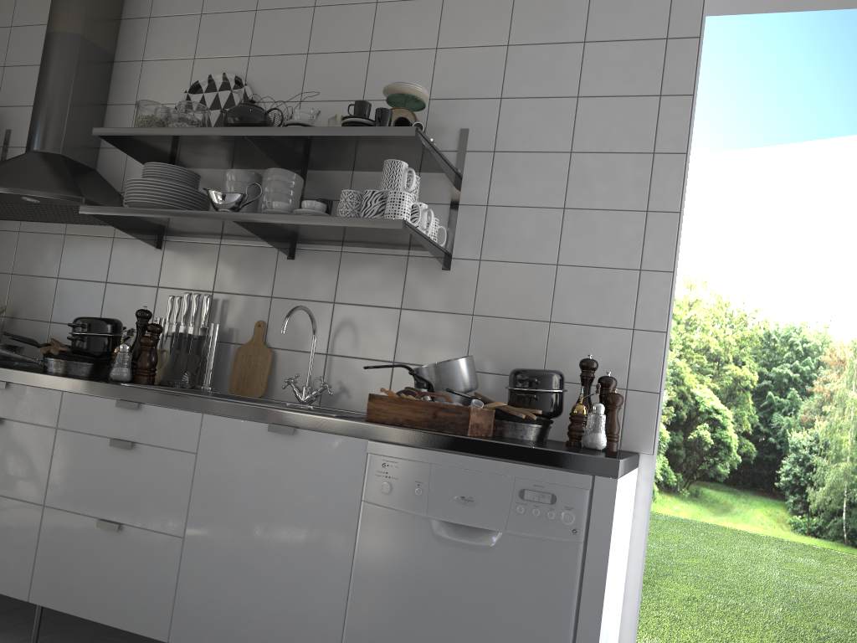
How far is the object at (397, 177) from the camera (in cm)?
231.6
